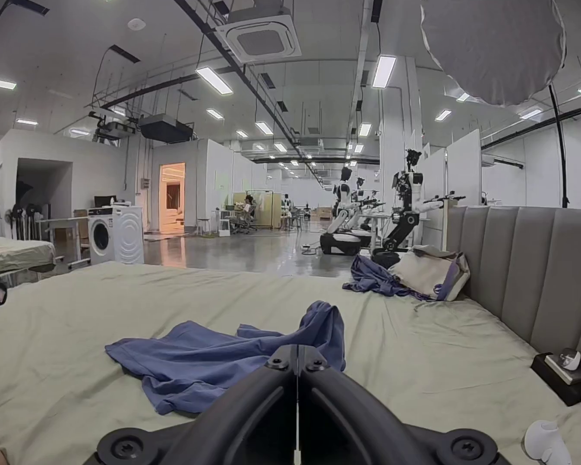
How far does the camera sit from the spot at (121, 373)? Use a full sentence. -> In camera coordinates, the spot at (121, 373) has a depth of 0.35 m.
How far does the camera sit from the spot at (132, 284)? Use a full sentence. -> In camera coordinates, the spot at (132, 284) has a depth of 0.89 m.
How far does the camera sit from the spot at (93, 250)? Use a full sentence. -> In camera coordinates, the spot at (93, 250) has a depth of 2.61 m.
How far does the camera sit from the spot at (462, 149)? Use a full sentence. -> In camera coordinates, the spot at (462, 149) has a depth of 2.42 m.
